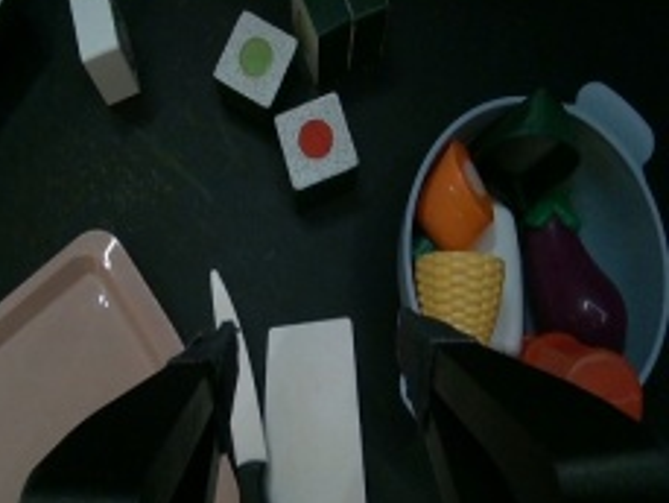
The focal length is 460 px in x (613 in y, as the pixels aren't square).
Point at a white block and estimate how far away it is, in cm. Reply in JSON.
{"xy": [100, 33], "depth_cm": 25.5}
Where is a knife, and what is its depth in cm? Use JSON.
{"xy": [249, 445], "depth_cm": 24.6}
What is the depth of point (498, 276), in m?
0.198
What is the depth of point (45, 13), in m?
0.305
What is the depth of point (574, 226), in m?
0.239
